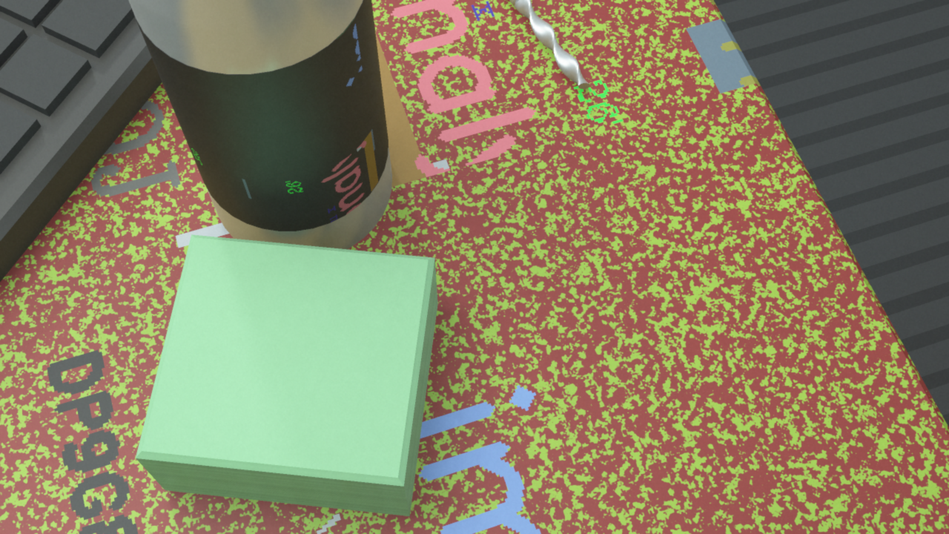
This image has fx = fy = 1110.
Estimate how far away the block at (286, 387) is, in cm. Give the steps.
Physical size ~ 5.2 cm
Opposite edges: (274, 501), (301, 245)
Size in the image = sqrt((301 - 274)**2 + (501 - 245)**2) = 257 px
Depth = focal length * physical size / size in the image = 1110 * 5.2 / 257 = 22.5 cm
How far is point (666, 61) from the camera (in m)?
0.281
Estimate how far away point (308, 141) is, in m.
0.213
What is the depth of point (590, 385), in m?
0.242
